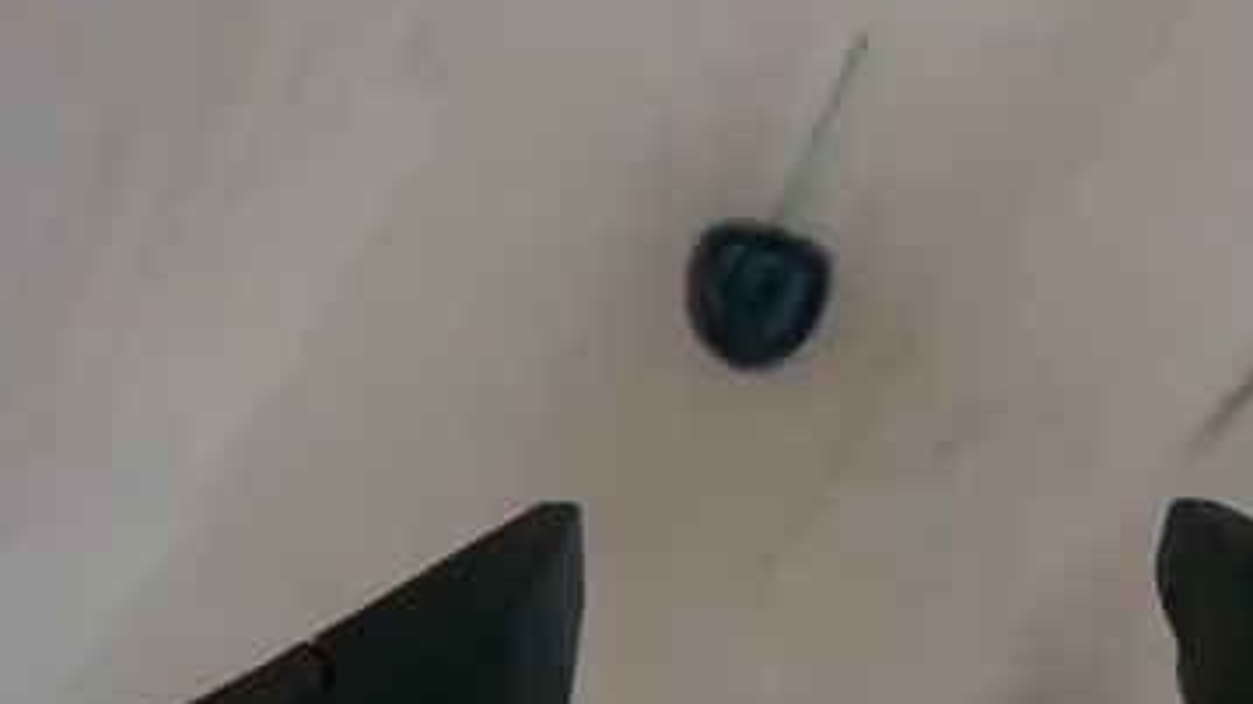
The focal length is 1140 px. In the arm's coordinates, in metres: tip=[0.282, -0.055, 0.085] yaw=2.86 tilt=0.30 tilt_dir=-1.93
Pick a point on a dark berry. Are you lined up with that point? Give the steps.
Dark berry: pixel (761, 292)
Going straight down, the gripper lands at: (785, 440)
Error right in the picture ≈ -0.005 m
Error up in the picture ≈ 0.027 m
Picture right, in the arm's axes = (cos(yaw), sin(yaw)) = (cos(2.86), sin(2.86)) = (-0.961, 0.278)
Picture up, in the arm's axes = (-sin(yaw), cos(yaw)) = (-0.278, -0.961)
Move = error right × picture right + error up × picture up = -0.005 × (-0.961, 0.278) + 0.027 × (-0.278, -0.961) = (-0.003, -0.027) m
Target = tip + move = (0.282, -0.055) + (-0.003, -0.027) = (0.279, -0.082) m
Length of the move = √((-0.003)² + (-0.027)²) = 0.027 m
Lined up (within 0.02 m)? 0.027 ≥ 0.02, so no
